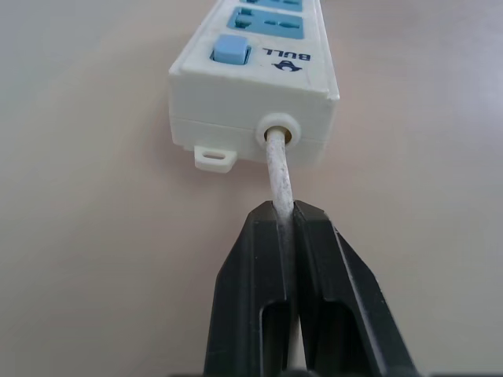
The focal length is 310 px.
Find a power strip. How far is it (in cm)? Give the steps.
Location: (254, 71)
Edges: (169, 86), (336, 86)
Size in pixels = 336 - 169 = 167 px
True size ≈ 6.1 cm
Distance = focal length · true size / size in pixels = 310 · 6.1 / 167 = 11.3 cm
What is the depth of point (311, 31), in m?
0.14
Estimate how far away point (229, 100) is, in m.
0.11
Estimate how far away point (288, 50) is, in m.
0.12
